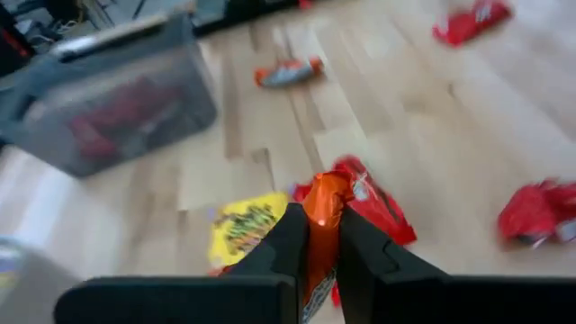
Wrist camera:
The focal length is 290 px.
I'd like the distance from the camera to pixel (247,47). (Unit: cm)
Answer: 41.0 centimeters
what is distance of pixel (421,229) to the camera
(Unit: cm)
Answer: 19.4 centimeters
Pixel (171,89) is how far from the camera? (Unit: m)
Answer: 0.271 meters
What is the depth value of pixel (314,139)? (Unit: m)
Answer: 0.269 meters
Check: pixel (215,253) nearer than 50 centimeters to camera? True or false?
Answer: true
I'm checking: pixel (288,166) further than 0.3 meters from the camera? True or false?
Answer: false
